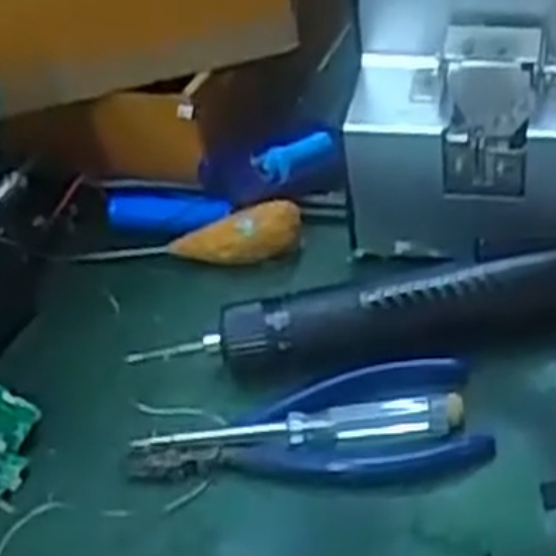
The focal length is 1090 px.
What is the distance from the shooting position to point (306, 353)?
48.2 cm

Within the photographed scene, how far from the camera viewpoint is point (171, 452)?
1.523 ft

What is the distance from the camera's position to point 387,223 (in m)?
0.54

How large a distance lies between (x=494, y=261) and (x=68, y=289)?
0.717ft

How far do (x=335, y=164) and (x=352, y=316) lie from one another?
0.14 metres

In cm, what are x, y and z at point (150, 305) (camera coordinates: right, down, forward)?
(-6.1, 1.4, 54.6)

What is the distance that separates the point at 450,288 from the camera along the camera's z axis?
48.5 centimetres

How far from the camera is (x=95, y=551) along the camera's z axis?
1.446ft

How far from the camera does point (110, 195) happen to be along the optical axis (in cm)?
58.3

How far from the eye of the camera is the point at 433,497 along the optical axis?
440 mm

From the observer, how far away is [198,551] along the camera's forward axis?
0.44 meters

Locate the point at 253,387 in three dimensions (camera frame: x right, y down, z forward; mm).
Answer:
(-11, 49, 488)

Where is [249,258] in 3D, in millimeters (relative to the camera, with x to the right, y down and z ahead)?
(-14, -9, 551)

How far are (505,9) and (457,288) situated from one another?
131mm

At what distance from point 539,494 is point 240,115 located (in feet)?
1.08

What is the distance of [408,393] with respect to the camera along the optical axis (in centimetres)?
47.7

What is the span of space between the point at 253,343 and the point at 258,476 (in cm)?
6.2
